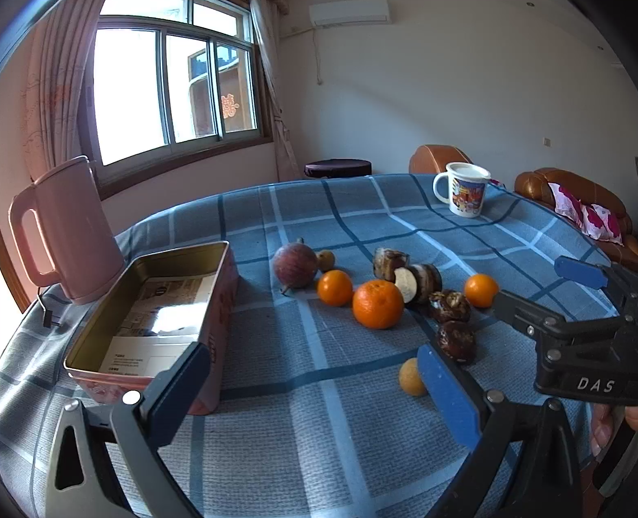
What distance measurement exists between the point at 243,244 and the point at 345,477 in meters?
0.35

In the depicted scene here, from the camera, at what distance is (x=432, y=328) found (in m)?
0.21

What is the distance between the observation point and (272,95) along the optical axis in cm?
195.7

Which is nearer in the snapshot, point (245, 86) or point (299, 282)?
point (299, 282)

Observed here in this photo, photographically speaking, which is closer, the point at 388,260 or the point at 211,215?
the point at 388,260

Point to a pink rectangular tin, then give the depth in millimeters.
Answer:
(156, 315), 240 millimeters

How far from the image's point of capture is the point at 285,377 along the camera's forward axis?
17.6cm

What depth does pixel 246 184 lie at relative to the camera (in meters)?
1.92

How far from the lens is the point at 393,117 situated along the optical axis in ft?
6.87

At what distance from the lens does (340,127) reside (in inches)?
90.11

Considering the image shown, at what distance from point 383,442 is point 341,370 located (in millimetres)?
66

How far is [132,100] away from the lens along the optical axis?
85.5cm

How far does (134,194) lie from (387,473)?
1.35m

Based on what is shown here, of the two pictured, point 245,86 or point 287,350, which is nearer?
point 287,350

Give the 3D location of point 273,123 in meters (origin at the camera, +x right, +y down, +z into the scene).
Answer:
(-0.435, -1.336, 2.151)

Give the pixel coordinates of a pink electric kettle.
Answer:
[63,234]

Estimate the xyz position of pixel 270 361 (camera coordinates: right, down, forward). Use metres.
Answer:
(-0.040, 0.084, 0.190)

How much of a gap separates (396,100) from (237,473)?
2659 millimetres

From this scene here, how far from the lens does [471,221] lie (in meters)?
0.43
